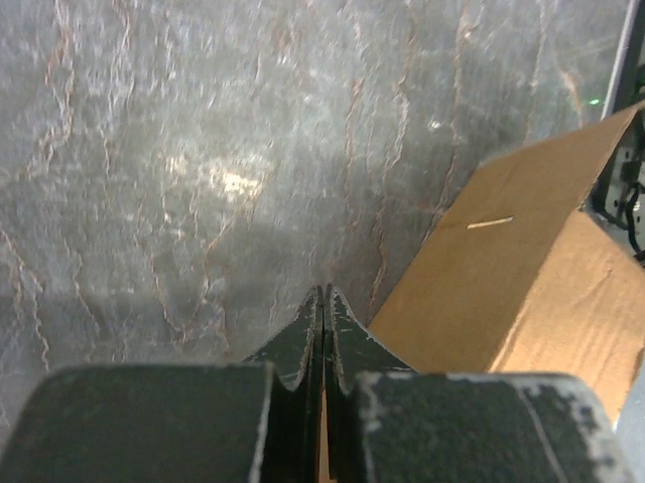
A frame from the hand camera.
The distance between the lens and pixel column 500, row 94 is 0.24 m.
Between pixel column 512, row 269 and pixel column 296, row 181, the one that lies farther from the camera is pixel column 296, row 181.
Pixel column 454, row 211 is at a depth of 0.22 m.
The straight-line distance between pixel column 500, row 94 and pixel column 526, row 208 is 0.12 m.
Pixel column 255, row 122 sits 0.17 m from the camera.
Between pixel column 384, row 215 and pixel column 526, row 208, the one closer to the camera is pixel column 526, row 208.
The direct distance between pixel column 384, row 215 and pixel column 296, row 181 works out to 0.05 m.
